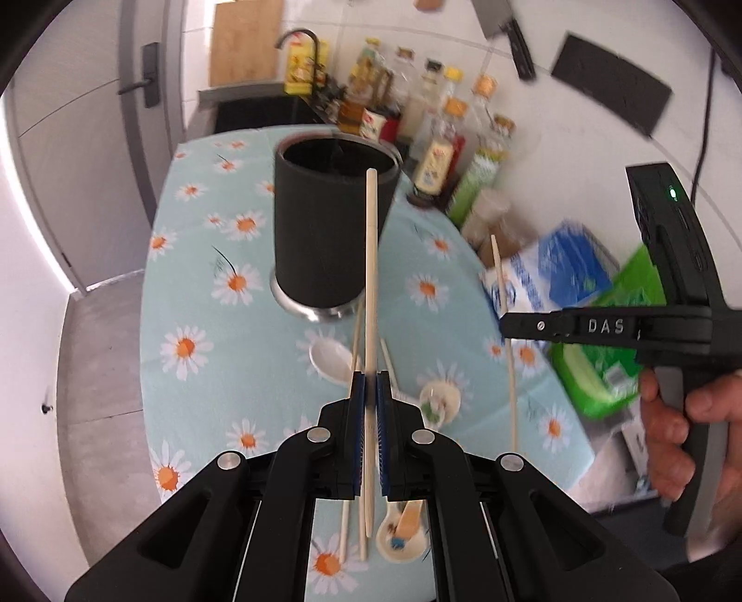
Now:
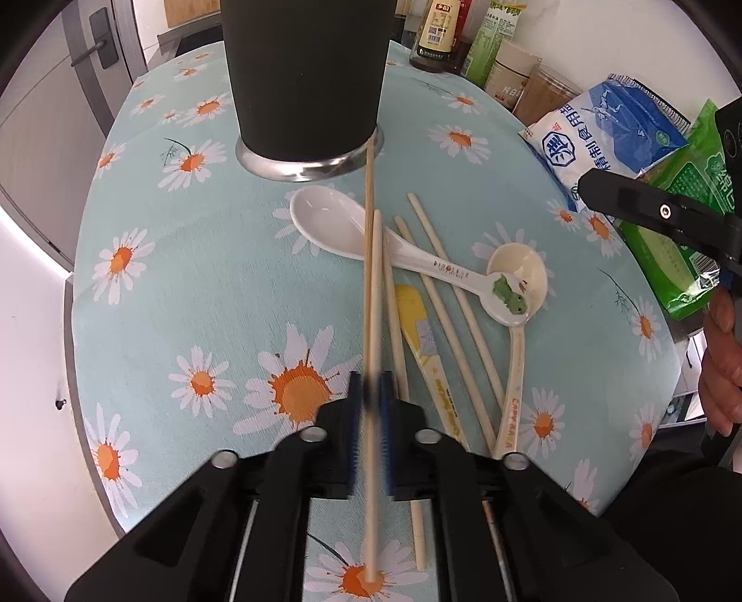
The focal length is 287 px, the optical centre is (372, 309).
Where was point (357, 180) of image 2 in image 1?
[349, 325]
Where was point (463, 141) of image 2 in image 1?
[429, 291]
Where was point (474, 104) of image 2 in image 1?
[448, 248]
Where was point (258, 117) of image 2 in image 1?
[291, 277]
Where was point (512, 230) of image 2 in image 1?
[448, 365]
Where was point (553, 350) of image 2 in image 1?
[460, 444]
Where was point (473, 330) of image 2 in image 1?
hidden
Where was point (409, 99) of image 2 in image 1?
[397, 245]
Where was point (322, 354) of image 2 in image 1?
hidden
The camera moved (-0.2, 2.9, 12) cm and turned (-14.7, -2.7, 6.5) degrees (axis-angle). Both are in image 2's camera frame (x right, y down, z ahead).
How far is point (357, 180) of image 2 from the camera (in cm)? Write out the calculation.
Match in image 1: (349, 325)
Lens distortion: too large to triangulate
Depth ≈ 18.2 cm
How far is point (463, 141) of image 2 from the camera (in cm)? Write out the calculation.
Match in image 1: (429, 291)
Lens distortion: too large to triangulate
Depth ≈ 21.7 cm
